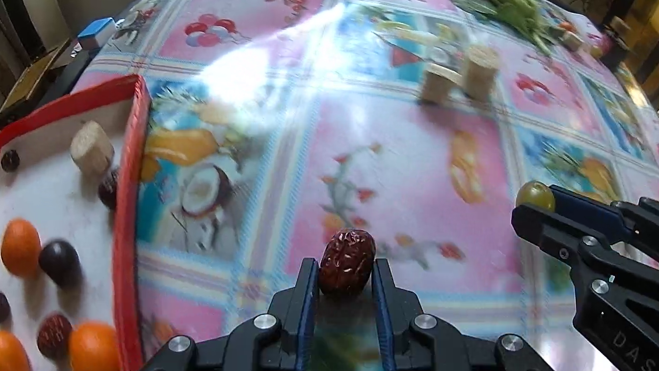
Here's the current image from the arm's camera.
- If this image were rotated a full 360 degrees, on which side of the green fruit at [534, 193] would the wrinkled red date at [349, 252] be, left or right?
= left
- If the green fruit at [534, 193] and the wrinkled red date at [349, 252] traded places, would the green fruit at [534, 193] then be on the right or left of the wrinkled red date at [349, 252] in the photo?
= left
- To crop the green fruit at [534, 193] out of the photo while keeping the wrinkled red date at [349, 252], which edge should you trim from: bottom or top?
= top
